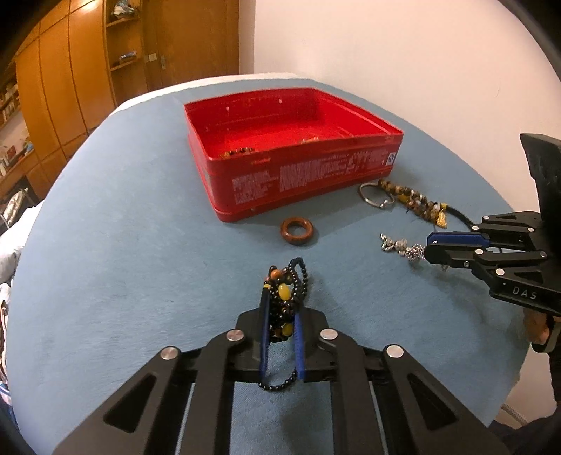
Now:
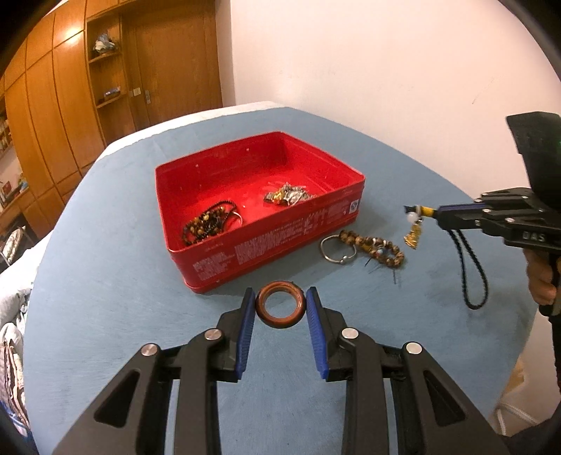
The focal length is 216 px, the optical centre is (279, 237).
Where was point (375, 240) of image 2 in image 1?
[413, 192]
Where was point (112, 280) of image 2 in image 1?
[122, 211]
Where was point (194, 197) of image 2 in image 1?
[221, 138]
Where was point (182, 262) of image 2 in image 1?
[220, 176]
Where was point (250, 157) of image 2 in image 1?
[280, 109]
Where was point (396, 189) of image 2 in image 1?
[422, 158]
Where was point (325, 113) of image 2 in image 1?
[348, 88]
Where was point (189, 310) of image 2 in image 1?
[216, 239]
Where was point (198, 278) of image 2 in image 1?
[233, 200]
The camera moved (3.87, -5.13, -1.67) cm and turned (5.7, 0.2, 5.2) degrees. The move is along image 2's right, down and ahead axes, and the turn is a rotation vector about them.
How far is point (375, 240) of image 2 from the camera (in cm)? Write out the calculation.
Same point in image 1: (413, 192)
Lens distortion: too large to triangulate
Depth ≈ 24.3 cm
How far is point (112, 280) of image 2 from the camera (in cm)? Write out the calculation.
Same point in image 1: (122, 211)
Lens distortion: too large to triangulate
Depth ≈ 22.3 cm
